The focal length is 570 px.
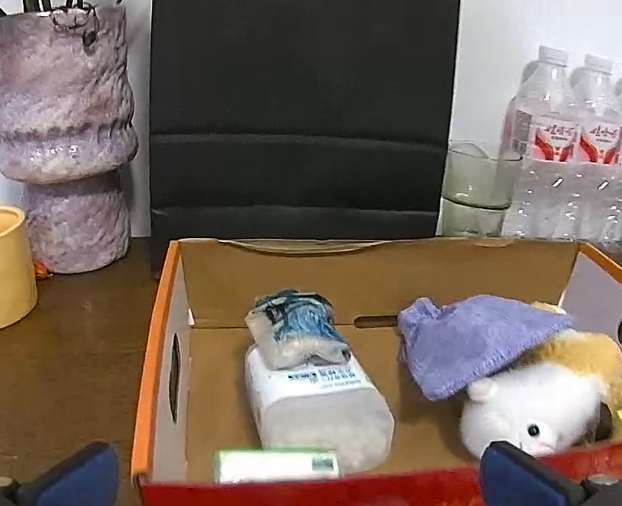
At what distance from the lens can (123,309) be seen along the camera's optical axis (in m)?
0.454

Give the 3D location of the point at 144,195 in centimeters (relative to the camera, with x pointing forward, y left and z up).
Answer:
(58.2, 17.5, 6.3)

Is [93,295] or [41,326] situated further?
[93,295]

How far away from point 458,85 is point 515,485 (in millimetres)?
552

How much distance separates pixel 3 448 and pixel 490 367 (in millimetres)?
290

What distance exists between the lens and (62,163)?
1.473 ft

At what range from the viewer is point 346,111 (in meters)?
0.476

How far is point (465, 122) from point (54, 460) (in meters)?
0.530

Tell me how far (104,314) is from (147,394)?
229 mm

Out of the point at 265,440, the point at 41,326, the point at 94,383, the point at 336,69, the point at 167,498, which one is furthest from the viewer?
the point at 336,69

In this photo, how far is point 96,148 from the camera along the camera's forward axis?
0.462m

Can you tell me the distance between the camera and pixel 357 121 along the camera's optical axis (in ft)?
1.573

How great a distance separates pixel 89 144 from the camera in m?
0.457

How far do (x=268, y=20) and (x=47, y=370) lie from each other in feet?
1.057

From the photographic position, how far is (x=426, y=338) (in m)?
0.362

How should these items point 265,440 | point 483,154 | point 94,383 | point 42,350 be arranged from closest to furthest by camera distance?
point 265,440 → point 94,383 → point 42,350 → point 483,154

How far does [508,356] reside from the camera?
29.8 cm

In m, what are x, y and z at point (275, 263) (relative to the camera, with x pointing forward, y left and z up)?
(0.416, 0.026, -0.008)

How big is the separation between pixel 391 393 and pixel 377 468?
0.075 m

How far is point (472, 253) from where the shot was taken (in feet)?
1.430

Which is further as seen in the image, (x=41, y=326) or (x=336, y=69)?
(x=336, y=69)

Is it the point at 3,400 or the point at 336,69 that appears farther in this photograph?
the point at 336,69

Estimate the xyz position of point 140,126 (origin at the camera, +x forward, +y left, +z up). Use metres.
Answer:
(0.543, 0.169, 0.129)
